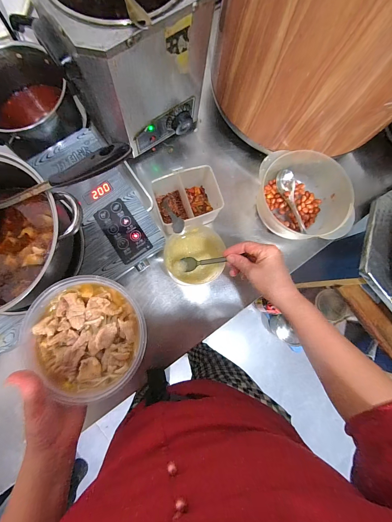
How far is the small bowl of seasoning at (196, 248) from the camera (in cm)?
47.6
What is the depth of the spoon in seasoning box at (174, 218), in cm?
44.9
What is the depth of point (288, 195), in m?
0.472
